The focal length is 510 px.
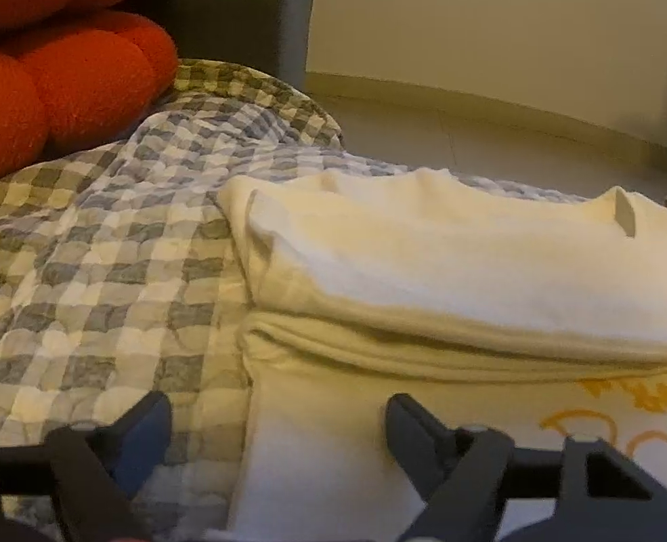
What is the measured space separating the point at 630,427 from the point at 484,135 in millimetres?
1860

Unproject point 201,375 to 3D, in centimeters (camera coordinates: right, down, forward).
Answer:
(-4.6, 3.7, 17.1)

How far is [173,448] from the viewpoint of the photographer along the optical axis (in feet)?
0.475

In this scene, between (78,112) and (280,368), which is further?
(78,112)

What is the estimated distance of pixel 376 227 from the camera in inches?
9.46

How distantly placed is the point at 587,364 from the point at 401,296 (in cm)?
8.7

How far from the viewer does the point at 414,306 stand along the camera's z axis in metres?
0.178

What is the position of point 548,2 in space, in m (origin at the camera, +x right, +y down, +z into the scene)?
(0.931, -1.115, 1.765)

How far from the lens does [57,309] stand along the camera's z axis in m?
0.195

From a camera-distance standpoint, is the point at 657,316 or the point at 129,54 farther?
the point at 129,54

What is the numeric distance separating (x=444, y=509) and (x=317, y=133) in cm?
53.8

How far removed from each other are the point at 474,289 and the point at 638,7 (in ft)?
7.484

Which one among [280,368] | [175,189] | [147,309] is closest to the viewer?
[280,368]

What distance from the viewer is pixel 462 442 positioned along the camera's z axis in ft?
0.336

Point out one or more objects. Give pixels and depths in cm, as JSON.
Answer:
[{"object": "checked bedcover", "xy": [12, 296], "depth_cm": 21.4}, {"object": "cream T-shirt", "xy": [500, 255], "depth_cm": 24.7}]

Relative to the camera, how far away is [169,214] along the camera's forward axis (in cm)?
25.7

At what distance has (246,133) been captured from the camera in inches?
17.67

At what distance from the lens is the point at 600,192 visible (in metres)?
1.560
